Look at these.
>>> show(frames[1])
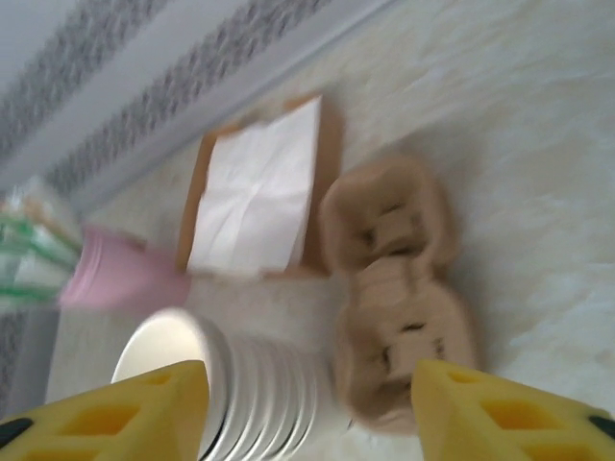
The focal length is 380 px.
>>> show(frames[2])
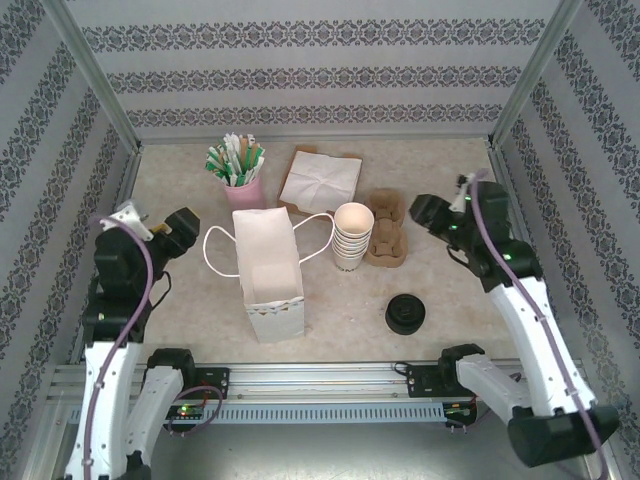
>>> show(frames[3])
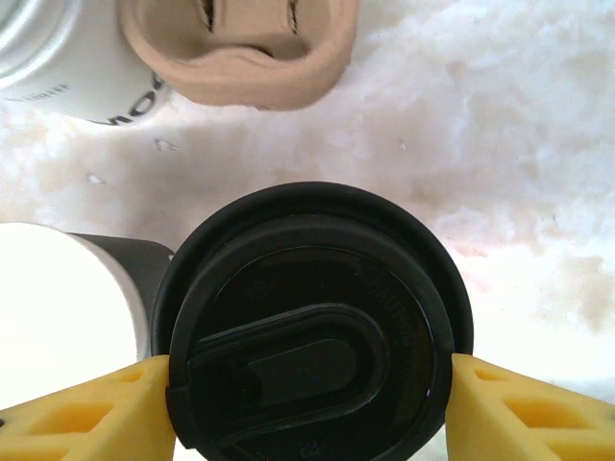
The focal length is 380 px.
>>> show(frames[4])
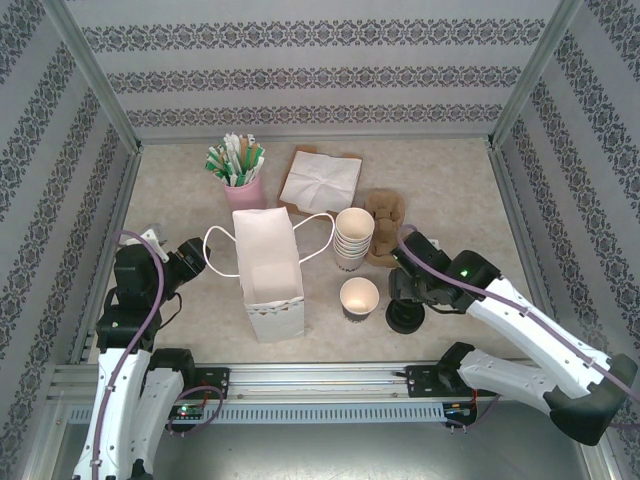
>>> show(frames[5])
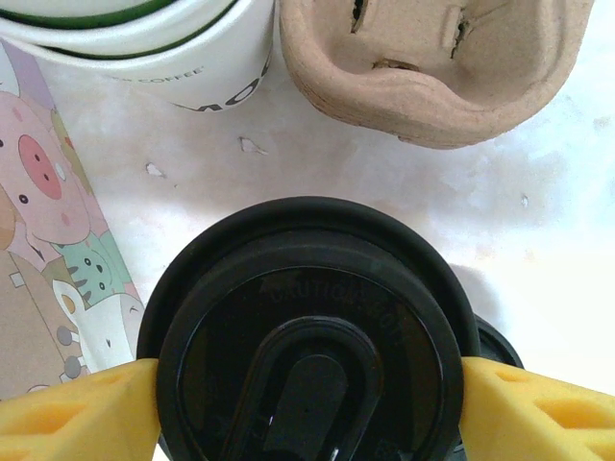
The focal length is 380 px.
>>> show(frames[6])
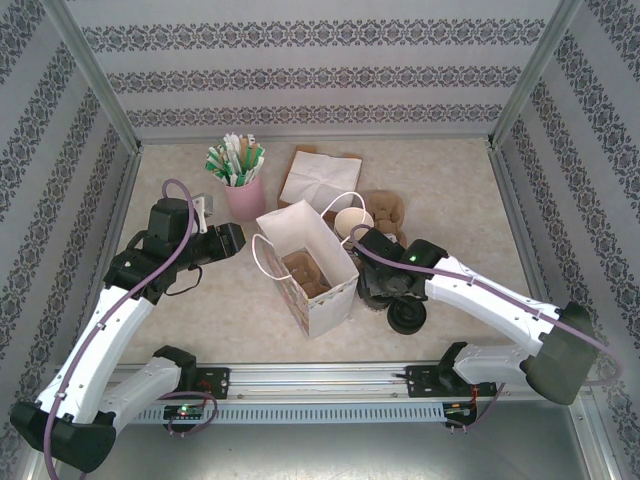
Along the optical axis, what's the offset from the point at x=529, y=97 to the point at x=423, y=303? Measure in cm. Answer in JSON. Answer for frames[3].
{"value_cm": -14.5}
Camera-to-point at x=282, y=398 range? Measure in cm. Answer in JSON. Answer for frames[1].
{"value_cm": 23.0}
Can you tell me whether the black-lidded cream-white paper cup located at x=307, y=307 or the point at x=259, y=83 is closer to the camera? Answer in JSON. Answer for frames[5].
{"value": "black-lidded cream-white paper cup located at x=307, y=307"}
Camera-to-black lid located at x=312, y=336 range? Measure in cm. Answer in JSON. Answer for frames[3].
{"value_cm": 8.9}
